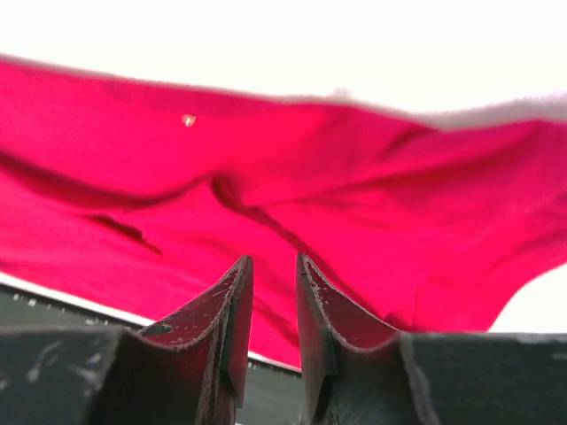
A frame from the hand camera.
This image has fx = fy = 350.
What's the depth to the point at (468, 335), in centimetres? 3.5
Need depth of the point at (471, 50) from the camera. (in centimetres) 13.9
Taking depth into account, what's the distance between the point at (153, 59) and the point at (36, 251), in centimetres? 21.0
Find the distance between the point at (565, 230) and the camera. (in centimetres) 16.7
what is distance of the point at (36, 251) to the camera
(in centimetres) 28.6
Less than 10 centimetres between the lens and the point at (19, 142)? nope
